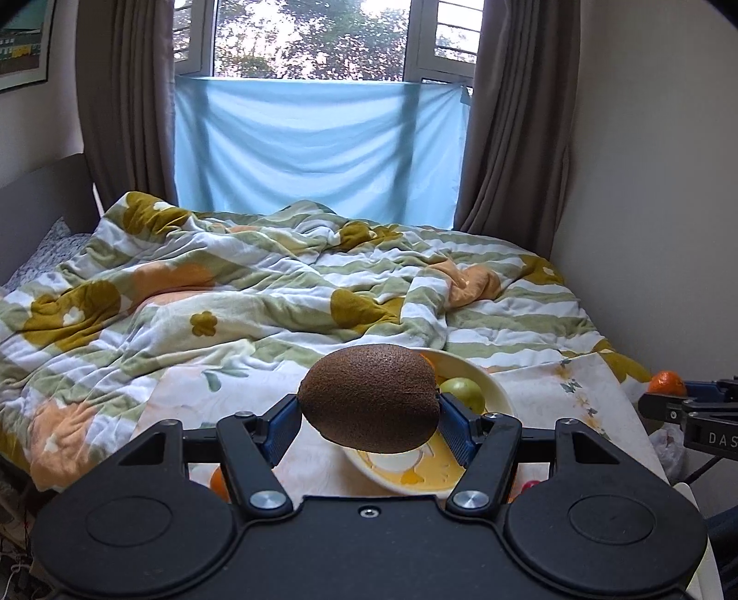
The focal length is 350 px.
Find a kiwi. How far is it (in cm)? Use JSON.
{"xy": [370, 396], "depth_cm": 12.2}
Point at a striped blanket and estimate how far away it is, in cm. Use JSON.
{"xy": [167, 286], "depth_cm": 79.1}
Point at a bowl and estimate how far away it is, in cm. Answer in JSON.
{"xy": [426, 469], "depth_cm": 31.5}
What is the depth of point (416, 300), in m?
0.81
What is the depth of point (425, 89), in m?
1.19
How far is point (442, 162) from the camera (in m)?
1.40
